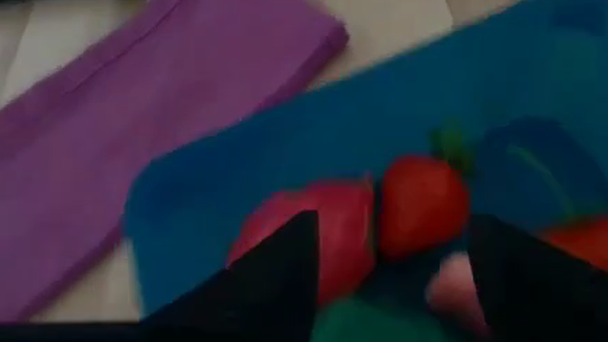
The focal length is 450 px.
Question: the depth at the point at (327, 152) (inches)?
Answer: 6.6 inches

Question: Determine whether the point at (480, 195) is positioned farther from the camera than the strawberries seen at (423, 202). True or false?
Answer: true

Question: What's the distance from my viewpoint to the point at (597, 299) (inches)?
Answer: 2.4 inches

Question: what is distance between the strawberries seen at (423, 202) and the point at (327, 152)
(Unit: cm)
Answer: 3.9 centimetres

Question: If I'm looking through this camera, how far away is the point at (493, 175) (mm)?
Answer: 181 millimetres

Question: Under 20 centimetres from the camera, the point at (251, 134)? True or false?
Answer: true

